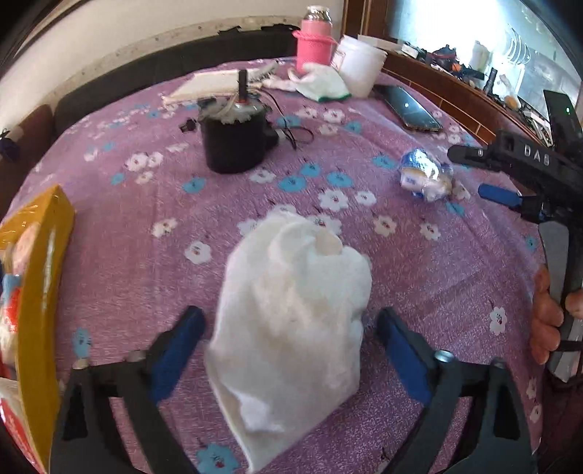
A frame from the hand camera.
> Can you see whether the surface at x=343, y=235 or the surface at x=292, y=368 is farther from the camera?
The surface at x=343, y=235, it's more distant.
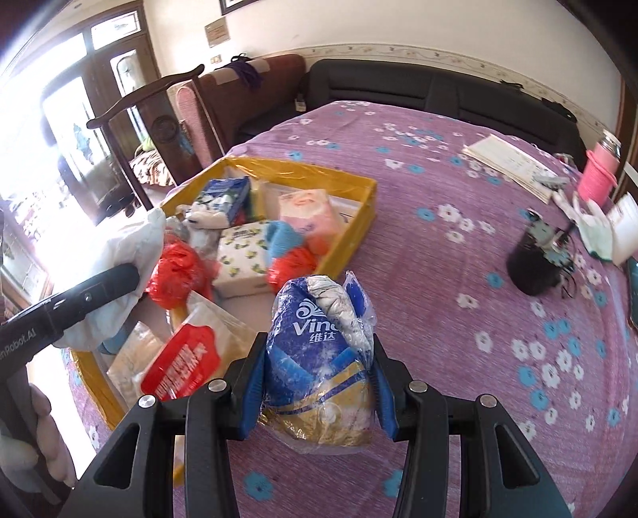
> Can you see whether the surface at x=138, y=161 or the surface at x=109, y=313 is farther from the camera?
The surface at x=138, y=161, it's more distant.
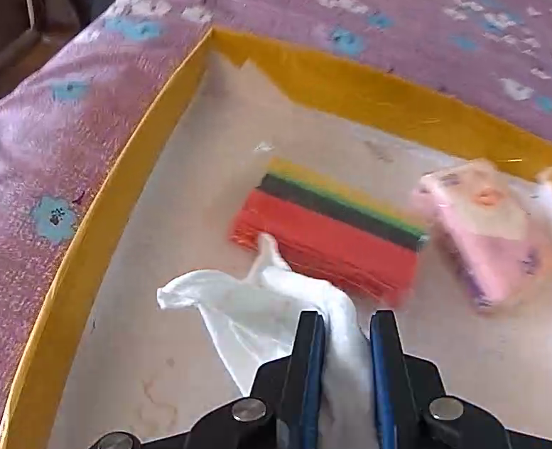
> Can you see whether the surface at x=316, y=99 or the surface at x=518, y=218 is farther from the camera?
The surface at x=316, y=99, it's more distant.
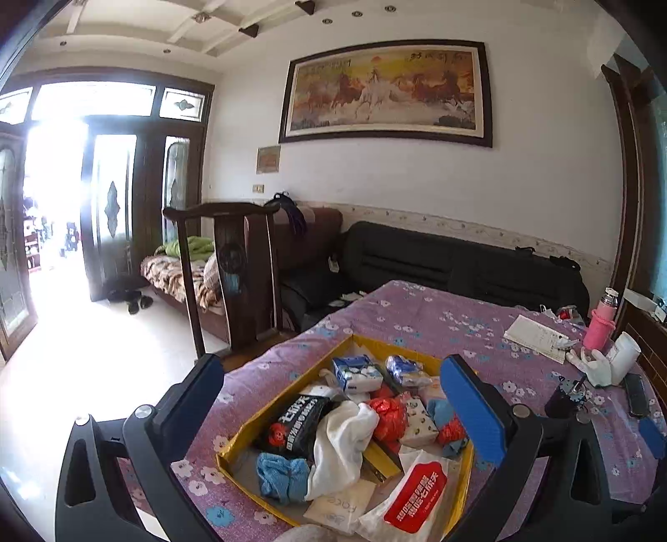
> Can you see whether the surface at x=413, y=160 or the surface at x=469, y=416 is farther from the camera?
The surface at x=413, y=160, it's more distant.
